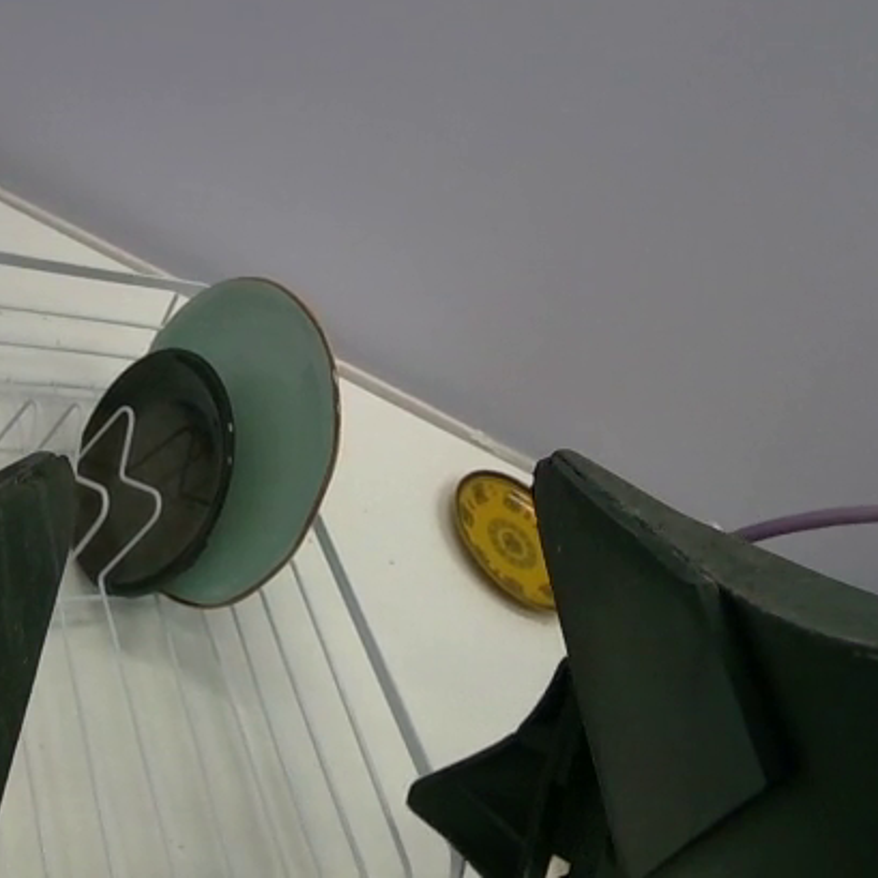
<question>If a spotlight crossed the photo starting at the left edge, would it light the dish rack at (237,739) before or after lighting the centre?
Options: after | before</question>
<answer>before</answer>
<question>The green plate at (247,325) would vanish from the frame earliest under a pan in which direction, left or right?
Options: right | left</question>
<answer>right</answer>
